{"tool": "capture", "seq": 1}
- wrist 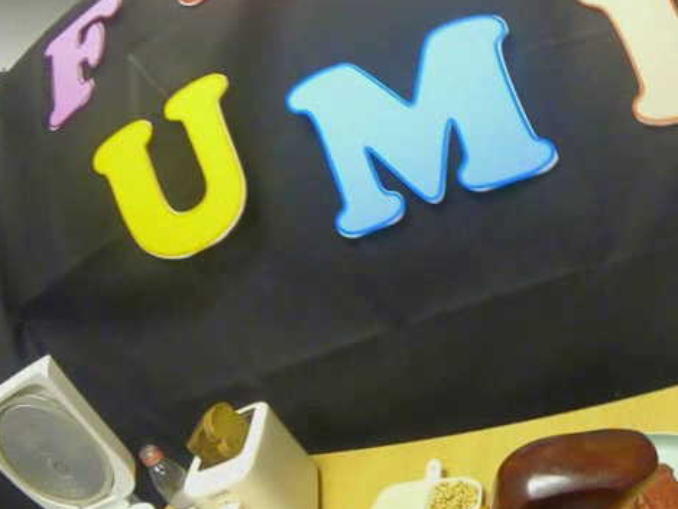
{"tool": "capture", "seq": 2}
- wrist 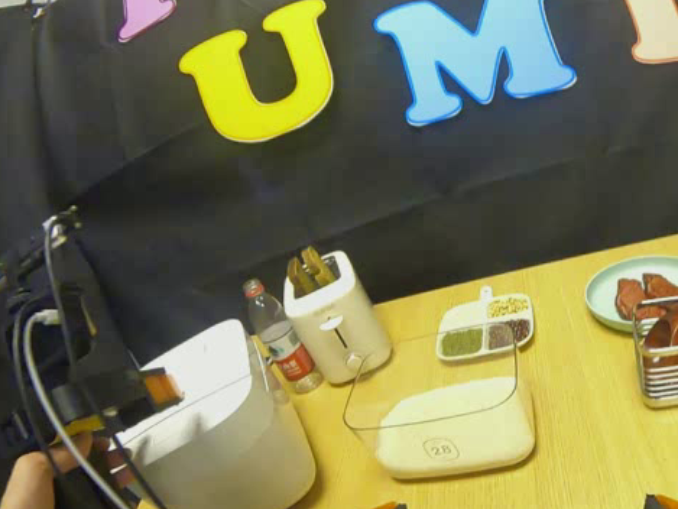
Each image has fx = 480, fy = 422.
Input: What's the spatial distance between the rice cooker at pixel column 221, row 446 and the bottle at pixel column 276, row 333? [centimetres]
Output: ~27 centimetres.
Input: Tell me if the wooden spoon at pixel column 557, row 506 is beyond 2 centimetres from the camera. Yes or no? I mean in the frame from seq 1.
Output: Yes.
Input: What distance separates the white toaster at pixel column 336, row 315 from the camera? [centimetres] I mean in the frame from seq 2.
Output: ~70 centimetres.
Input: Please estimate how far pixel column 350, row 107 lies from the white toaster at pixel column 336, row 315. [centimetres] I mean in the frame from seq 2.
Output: ~47 centimetres.
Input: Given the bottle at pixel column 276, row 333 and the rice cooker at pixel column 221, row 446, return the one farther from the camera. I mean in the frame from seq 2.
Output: The bottle.
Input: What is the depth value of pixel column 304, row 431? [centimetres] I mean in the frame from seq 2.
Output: ~61 centimetres.
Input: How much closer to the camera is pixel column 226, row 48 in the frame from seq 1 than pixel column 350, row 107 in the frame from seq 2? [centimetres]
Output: 19 centimetres.
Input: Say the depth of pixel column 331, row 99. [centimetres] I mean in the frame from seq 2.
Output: ~90 centimetres.
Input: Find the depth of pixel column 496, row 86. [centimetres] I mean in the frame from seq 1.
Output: ~58 centimetres.
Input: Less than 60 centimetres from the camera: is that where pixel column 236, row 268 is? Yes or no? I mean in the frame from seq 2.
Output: No.
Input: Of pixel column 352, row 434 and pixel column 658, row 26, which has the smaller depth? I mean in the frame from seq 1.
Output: Pixel column 658, row 26.
